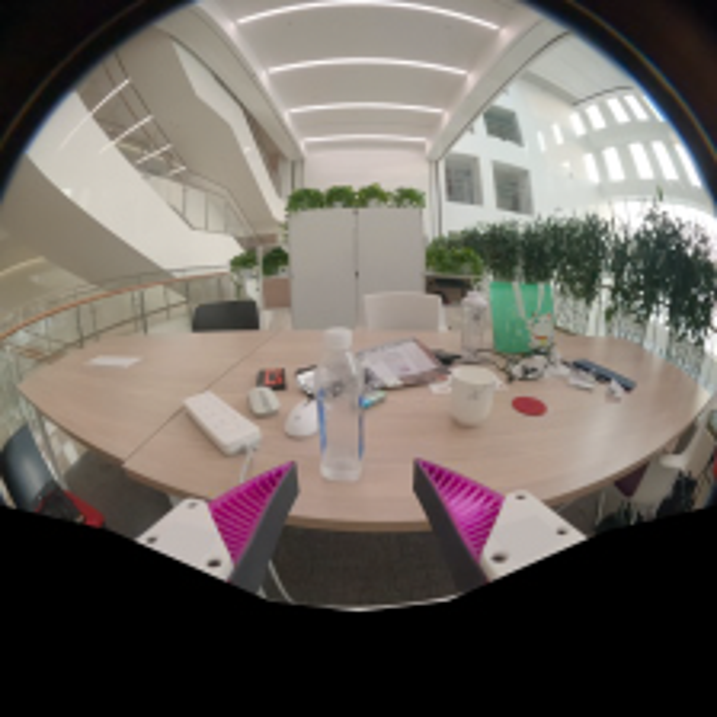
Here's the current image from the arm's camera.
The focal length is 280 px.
- camera depth of the white cup at [475, 395]: 1.6 feet
- pixel [510, 168] depth: 16.6 feet
- depth at pixel [257, 276]: 10.8 feet
- pixel [206, 331] camera distance: 5.3 feet
- pixel [596, 372] depth value: 2.2 feet
- range to pixel [228, 321]: 5.4 feet
